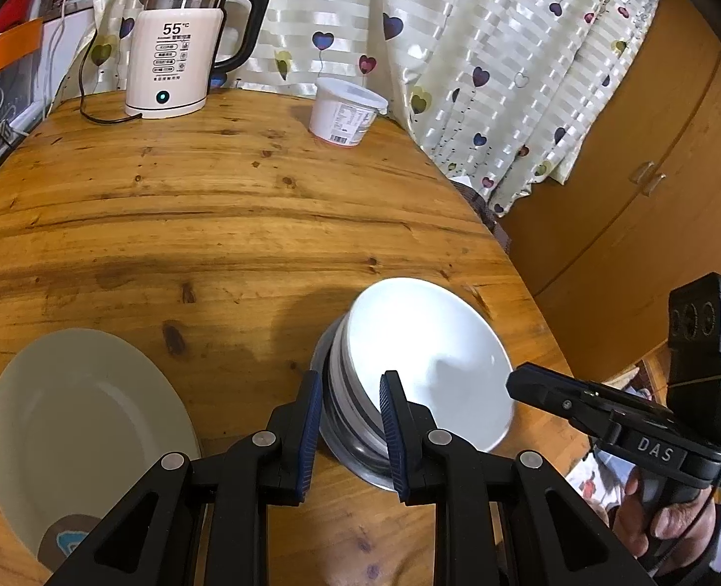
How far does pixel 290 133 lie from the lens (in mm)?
411

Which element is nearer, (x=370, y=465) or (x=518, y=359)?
(x=370, y=465)

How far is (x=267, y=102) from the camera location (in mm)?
469

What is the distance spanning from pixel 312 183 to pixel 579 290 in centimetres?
93.4

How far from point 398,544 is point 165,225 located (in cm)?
31.2

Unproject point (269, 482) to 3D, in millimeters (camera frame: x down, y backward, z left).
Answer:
(49, -65, 23)

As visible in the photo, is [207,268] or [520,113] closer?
[207,268]

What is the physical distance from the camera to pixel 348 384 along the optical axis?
13.5 centimetres

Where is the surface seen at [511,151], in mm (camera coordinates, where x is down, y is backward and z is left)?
(-464, -827, -498)

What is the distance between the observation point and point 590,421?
0.353ft

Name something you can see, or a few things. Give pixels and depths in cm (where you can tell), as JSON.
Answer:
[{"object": "kettle", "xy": [173, 56]}, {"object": "round wooden table", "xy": [232, 229], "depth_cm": 25.4}, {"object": "top white bowl", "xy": [424, 357], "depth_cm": 17.9}, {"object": "pale plate", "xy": [84, 431]}, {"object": "lidded white tub", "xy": [345, 112], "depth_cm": 38.5}]

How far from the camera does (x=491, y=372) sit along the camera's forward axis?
6.89 inches

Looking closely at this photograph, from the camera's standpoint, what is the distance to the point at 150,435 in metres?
0.114

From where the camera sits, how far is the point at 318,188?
13.48 inches

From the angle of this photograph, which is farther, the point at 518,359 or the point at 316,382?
the point at 518,359

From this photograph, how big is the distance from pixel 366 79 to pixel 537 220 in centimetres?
74.9

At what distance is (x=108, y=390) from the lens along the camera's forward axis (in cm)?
11.5

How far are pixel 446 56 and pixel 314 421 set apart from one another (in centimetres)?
76.5
